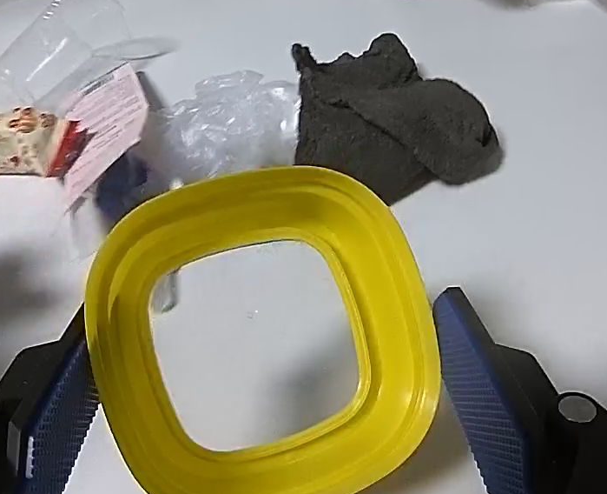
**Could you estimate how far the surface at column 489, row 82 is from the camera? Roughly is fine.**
About 11 in.

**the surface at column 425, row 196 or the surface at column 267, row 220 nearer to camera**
The surface at column 267, row 220.

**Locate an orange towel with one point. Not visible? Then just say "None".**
None

